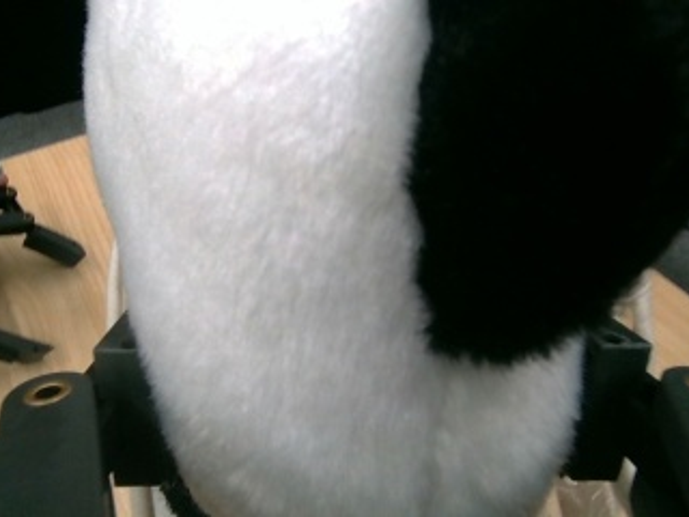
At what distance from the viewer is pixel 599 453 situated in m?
0.081

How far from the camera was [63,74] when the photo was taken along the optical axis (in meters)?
1.310

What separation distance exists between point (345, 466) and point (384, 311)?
21mm

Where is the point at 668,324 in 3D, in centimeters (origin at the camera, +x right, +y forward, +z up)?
(26.5, 40.2, -5.4)

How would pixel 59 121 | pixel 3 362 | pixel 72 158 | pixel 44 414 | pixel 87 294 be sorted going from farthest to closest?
pixel 59 121, pixel 72 158, pixel 87 294, pixel 3 362, pixel 44 414

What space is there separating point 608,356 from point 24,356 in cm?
32.4

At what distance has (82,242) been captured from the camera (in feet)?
1.210

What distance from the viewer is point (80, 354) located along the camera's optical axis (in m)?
0.311

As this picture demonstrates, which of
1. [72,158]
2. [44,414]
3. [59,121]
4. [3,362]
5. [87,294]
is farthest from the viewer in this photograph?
[59,121]

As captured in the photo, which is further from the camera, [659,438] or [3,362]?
[3,362]

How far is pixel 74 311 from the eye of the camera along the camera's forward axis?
1.085 feet

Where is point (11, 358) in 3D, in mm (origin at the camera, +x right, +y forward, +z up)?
(-208, 276, -63)

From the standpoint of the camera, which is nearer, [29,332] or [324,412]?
[324,412]

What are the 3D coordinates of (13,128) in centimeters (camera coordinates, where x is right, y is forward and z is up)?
(-95.8, 127.9, 37.9)

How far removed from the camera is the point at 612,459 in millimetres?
82

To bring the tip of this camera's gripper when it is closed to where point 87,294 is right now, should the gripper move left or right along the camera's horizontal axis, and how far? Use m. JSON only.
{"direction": "left", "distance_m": 0.195}

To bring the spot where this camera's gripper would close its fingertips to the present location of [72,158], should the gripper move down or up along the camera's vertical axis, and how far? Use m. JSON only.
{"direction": "up", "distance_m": 0.101}

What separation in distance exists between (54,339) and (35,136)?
1.243m

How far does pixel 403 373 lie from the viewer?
6.8cm

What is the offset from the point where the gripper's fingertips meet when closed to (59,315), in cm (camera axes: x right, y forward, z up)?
(-20.9, 21.4, -3.5)

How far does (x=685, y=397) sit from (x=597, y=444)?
18mm

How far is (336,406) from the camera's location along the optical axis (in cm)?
6.8

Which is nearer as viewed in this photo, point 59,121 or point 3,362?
point 3,362

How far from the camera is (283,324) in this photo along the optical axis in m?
0.065

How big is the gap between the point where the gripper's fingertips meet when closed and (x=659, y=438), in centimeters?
6.5
